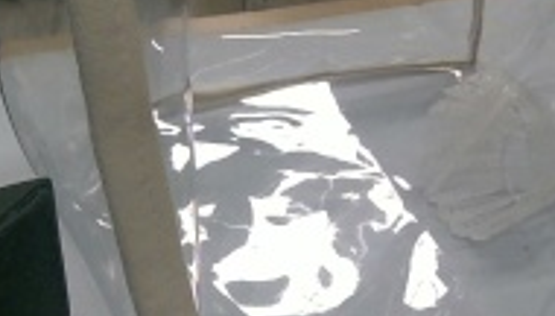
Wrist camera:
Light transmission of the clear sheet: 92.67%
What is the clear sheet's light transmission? The clear sheet's light transmission is 92.67%.
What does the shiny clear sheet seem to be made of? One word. Plastic
What is the distance between the point at (118, 106) and the point at (509, 153), measured point to point? No need to be exact. Spell it out. twenty-three centimetres
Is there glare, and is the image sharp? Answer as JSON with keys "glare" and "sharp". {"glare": true, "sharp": false}
What's the depth of the point at (509, 153) in this frame? No need to be exact. Spell it out. twenty-nine centimetres
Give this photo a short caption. A shiny, clear sheet catches bright reflections, with a tan strip along its left side.
Between the point at (334, 153) and the point at (118, 106), which is nearer the lens? the point at (118, 106)
